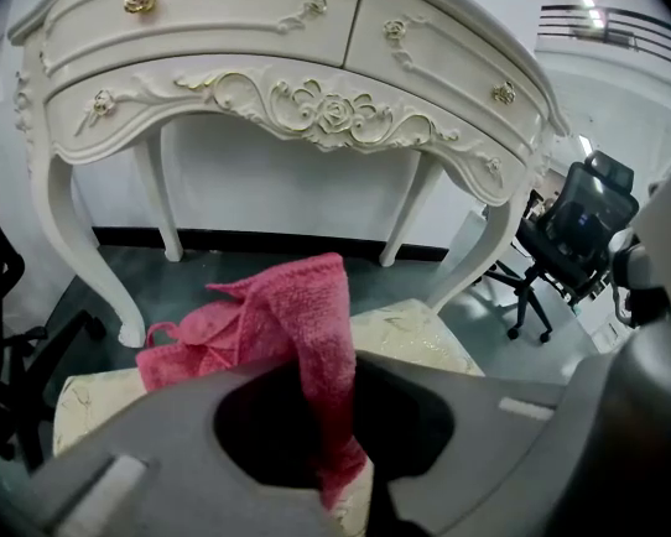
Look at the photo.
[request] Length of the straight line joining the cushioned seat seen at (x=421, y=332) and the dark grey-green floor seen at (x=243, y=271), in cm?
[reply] Approximately 70.6 cm
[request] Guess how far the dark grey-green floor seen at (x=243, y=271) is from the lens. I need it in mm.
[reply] Approximately 699 mm
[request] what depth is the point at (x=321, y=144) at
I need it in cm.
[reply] Approximately 18.5 cm
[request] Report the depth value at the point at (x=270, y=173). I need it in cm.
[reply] Approximately 57.6 cm
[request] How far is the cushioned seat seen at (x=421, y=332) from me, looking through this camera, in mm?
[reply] Approximately 152 mm
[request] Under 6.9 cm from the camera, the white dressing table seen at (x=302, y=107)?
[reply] No
